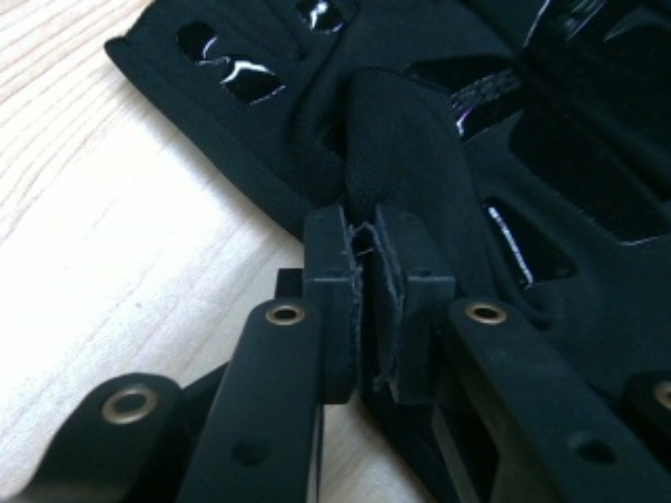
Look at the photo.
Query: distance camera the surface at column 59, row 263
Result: 0.104 metres
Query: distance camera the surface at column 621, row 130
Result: 0.141 metres
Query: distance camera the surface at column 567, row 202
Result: 0.124 metres
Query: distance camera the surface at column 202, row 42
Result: 0.121 metres
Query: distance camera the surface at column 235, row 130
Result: 0.112 metres
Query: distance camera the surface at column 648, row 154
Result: 0.138 metres
